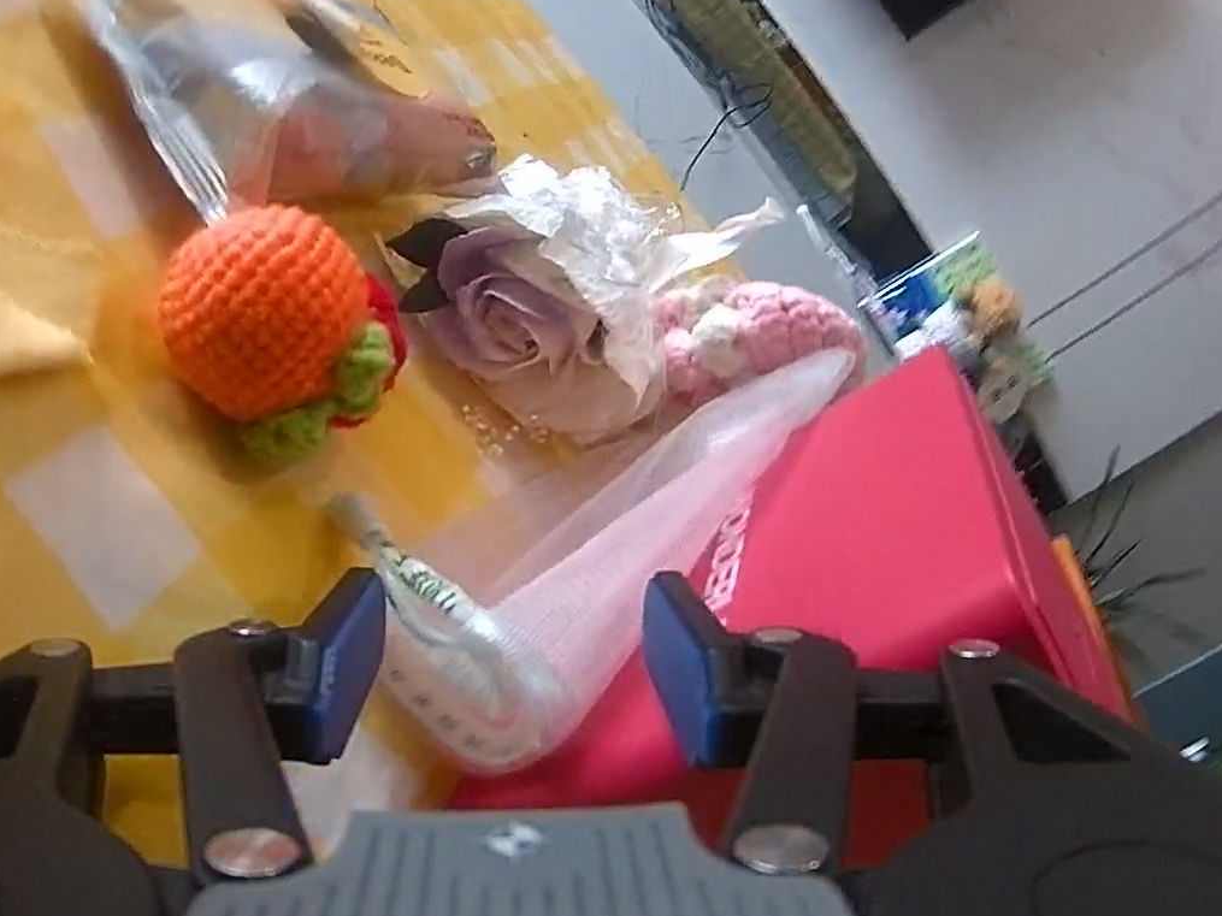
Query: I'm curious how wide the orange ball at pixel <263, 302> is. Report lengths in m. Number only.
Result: 0.039
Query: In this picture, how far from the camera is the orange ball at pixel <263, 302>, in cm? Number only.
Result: 15.1
